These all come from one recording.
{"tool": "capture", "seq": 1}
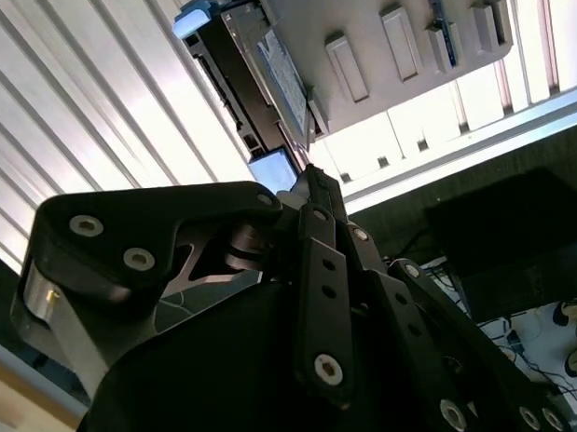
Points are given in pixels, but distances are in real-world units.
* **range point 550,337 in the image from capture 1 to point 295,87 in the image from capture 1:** 170.1 cm
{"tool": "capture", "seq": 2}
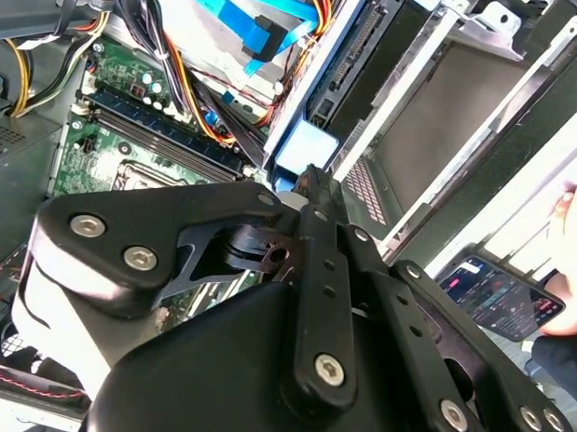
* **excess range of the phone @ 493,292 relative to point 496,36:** 26.1 cm
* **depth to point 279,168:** 19.3 cm
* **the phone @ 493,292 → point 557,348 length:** 19.3 cm
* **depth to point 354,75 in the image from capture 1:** 30.4 cm
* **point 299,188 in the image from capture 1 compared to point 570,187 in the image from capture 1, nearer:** point 299,188 in the image from capture 1
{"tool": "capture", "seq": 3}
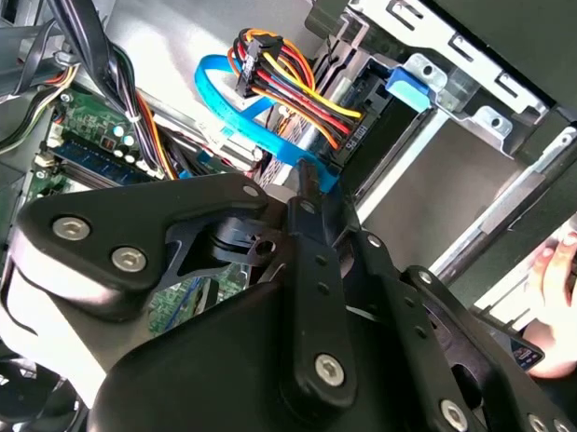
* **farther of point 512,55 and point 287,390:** point 512,55
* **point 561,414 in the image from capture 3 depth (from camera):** 8.7 cm
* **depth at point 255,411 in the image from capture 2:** 6.0 cm
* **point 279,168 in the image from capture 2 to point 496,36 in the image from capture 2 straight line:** 11.6 cm
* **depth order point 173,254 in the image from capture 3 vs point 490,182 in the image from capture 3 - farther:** point 490,182 in the image from capture 3
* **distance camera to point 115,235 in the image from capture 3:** 7.5 cm
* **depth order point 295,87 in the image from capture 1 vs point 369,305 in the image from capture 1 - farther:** point 295,87 in the image from capture 1
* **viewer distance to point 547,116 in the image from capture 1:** 33.1 cm
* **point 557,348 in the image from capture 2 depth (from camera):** 50.9 cm
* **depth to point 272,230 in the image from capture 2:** 11.6 cm
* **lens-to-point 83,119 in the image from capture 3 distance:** 28.1 cm
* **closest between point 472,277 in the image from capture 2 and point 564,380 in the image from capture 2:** point 472,277 in the image from capture 2
